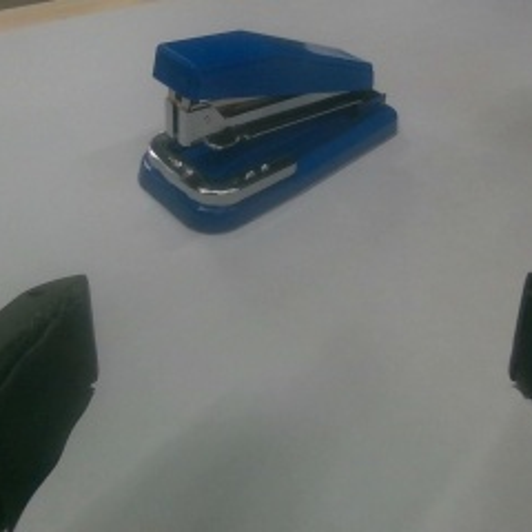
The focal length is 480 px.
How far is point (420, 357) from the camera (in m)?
0.158
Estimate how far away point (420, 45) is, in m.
0.338
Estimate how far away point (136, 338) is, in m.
0.156
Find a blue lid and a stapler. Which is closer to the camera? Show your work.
Blue lid: pixel (238, 63), depth ≈ 17.1 cm
Stapler: pixel (278, 111), depth ≈ 20.7 cm
Depths: 17.1 < 20.7
Answer: blue lid
